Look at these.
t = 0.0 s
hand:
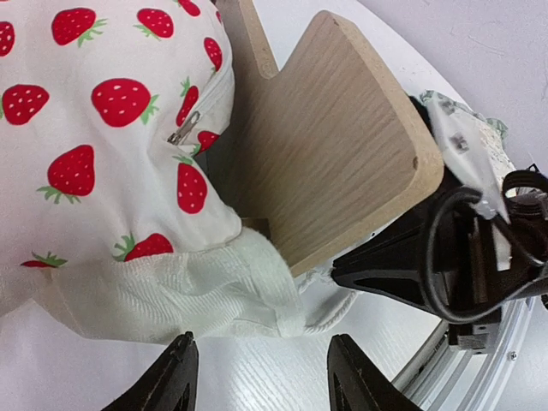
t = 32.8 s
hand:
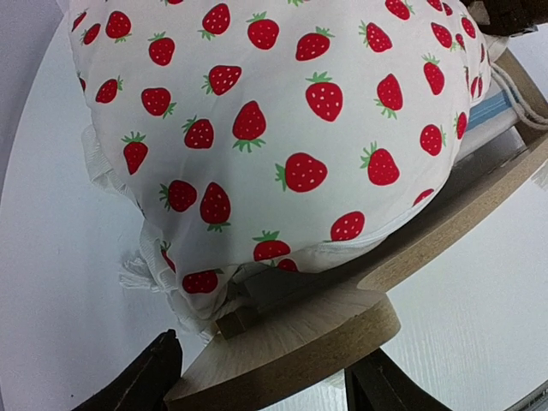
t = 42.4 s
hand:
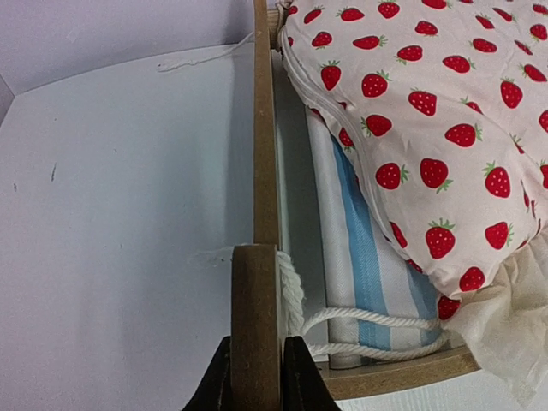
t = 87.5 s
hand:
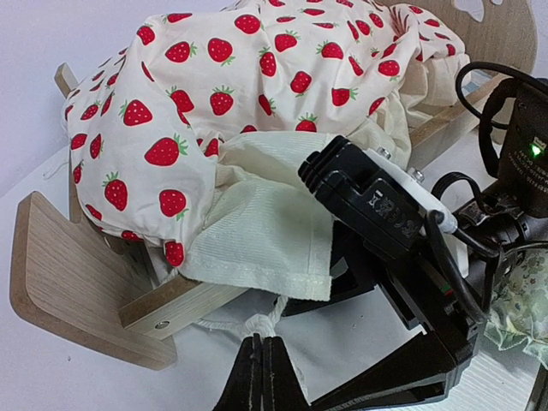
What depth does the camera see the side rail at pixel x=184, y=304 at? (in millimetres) 161 mm
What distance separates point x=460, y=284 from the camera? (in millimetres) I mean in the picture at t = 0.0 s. 112 mm
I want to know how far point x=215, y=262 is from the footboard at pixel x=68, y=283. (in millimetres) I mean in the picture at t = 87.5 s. 79 mm
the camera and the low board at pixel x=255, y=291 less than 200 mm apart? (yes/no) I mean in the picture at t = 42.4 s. yes
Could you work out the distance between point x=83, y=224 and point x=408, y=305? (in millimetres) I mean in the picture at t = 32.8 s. 302 mm
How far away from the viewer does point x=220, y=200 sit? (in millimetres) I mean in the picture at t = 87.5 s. 163 mm
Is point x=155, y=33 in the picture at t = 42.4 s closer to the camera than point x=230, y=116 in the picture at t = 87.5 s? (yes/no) no
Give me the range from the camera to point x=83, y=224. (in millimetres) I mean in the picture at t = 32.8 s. 243 mm
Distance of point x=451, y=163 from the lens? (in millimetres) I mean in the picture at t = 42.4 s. 132 mm
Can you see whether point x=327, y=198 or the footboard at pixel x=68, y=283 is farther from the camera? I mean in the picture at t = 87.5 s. the footboard at pixel x=68, y=283
